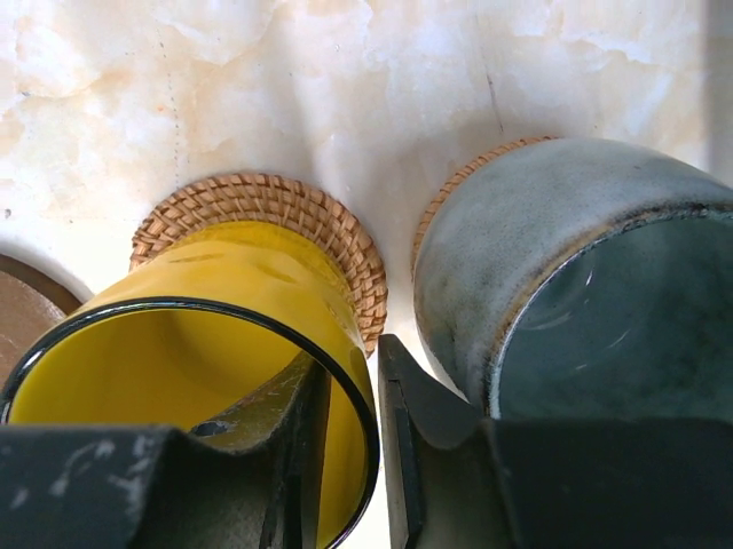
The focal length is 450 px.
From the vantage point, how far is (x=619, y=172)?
0.329 feet

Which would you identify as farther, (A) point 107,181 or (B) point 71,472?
(A) point 107,181

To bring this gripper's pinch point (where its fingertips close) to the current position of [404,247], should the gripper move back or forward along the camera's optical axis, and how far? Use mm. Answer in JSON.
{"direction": "forward", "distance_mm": 37}

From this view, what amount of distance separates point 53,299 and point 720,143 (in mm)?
275

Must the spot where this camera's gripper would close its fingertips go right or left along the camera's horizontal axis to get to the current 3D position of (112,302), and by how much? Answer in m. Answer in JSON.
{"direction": "left", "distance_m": 0.050}

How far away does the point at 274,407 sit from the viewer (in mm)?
85

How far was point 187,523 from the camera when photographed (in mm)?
38

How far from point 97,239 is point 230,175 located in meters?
0.061

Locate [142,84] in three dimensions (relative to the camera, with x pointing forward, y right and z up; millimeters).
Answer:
(159, -80, 70)

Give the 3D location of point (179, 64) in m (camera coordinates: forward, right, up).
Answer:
(0.158, -0.067, 0.076)

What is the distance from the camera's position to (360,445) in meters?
0.122

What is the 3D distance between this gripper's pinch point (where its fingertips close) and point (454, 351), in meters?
0.045

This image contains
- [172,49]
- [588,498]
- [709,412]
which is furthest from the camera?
[172,49]

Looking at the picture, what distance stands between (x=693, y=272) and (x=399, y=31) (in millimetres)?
127

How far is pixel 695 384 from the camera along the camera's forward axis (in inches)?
5.22

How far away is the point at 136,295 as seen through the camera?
94 mm

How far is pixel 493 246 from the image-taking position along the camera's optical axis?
0.106m

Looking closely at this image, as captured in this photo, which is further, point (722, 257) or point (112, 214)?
point (112, 214)

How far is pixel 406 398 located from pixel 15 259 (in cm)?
17.6

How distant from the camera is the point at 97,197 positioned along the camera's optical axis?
6.78 inches

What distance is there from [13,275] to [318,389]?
141mm

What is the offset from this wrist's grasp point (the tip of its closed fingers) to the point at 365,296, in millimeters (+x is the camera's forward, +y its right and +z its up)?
(39, 3, 12)

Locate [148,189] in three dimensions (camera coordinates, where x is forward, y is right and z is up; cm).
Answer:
(17.2, -8.4, 3.4)

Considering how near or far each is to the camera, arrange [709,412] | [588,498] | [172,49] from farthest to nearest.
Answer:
[172,49] > [709,412] > [588,498]

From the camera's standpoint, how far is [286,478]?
68 millimetres

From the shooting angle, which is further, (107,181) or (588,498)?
(107,181)

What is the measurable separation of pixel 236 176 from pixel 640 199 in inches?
5.29
